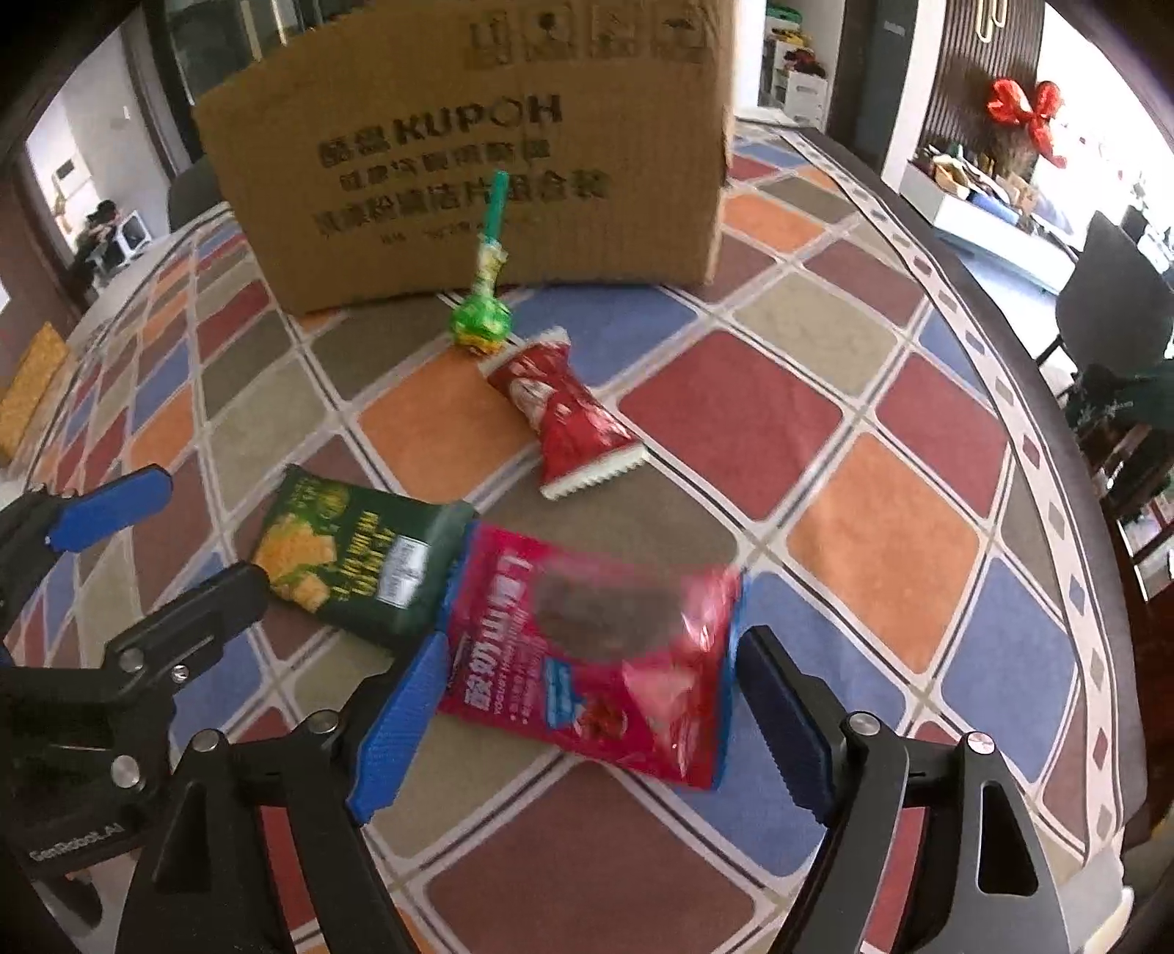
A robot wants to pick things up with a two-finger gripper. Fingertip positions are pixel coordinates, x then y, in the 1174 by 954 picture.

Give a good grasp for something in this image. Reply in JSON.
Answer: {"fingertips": [[493, 439], [611, 387]]}

